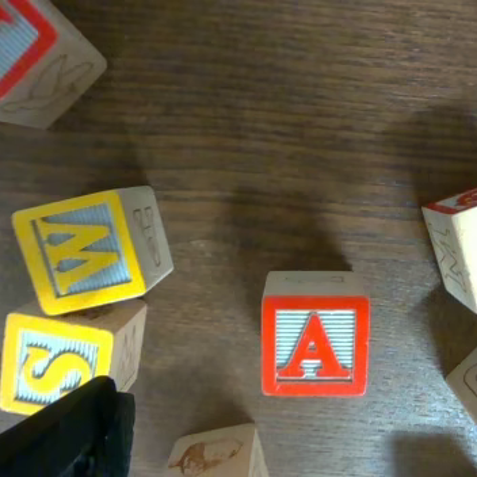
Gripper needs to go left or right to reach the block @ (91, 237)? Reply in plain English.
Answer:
To line up with the block @ (91, 237), the gripper must shift left.
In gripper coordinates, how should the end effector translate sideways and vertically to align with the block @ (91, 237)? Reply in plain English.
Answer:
To center the block @ (91, 237) on the tool axis, the gripper moves 0.055 m to the left and 0.023 m up.
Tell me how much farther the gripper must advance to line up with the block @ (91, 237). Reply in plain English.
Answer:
Only counting the approach direction, the block @ (91, 237) is forward of the fingertip plane by 0.036 m.
